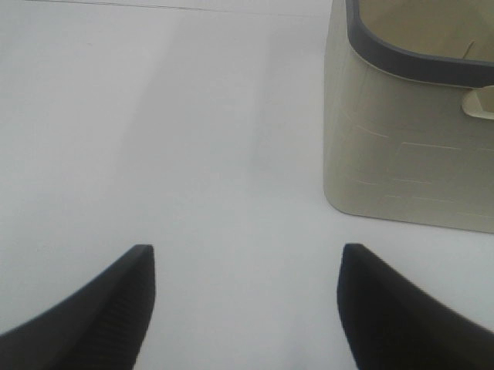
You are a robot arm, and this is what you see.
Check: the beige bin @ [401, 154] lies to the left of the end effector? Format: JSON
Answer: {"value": false}
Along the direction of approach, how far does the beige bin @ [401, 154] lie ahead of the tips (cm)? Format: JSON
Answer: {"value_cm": 21.8}
